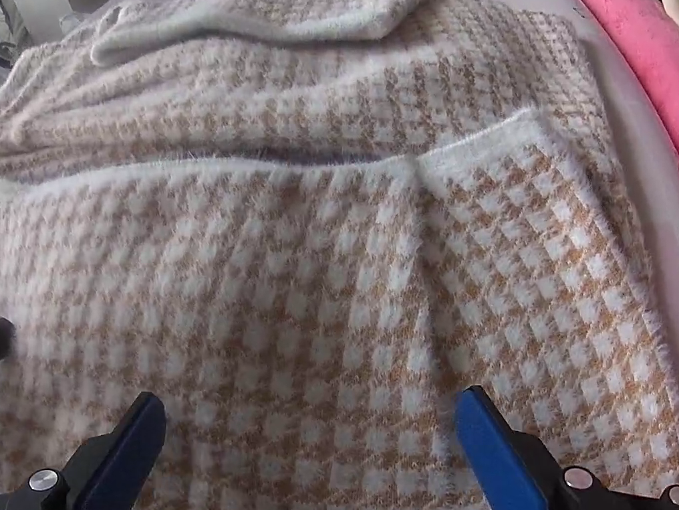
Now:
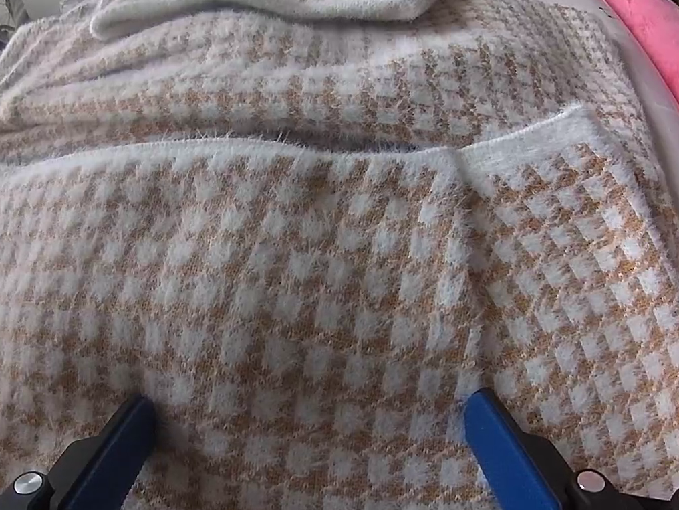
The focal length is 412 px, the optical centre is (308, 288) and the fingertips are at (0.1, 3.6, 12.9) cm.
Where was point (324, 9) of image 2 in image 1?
[300, 33]
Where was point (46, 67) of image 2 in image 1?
[51, 92]
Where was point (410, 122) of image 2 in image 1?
[371, 135]
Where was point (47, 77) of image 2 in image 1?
[53, 102]
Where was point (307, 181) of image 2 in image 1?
[281, 191]
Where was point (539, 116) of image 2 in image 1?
[494, 120]
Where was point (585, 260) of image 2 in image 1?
[535, 250]
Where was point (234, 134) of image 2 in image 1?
[220, 154]
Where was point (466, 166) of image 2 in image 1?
[422, 171]
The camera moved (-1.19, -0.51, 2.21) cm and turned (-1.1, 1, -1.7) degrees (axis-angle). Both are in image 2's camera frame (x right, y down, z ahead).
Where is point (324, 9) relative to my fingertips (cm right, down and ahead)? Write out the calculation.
Same point in image 1: (300, 33)
Lens distortion: too large to triangulate
Estimated depth: about 18.1 cm
Right of the camera: about 0.9 cm
Down from the camera: about -14.7 cm
From the fingertips = (right, down, depth) - fingertips = (0.9, -14.7, 18.1) - (0.1, 3.6, 12.9) = (0.8, -18.3, 5.2) cm
Is that point where the fingertips would close? no
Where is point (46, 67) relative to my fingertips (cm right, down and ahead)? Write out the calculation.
Same point in image 1: (51, 92)
Lens distortion: too large to triangulate
Estimated depth: about 20.0 cm
Right of the camera: about -17.1 cm
Down from the camera: about -14.4 cm
From the fingertips = (right, down, depth) - fingertips = (-17.1, -14.4, 20.0) - (0.1, 3.6, 12.9) = (-17.2, -18.0, 7.1) cm
Is that point where the fingertips would close? no
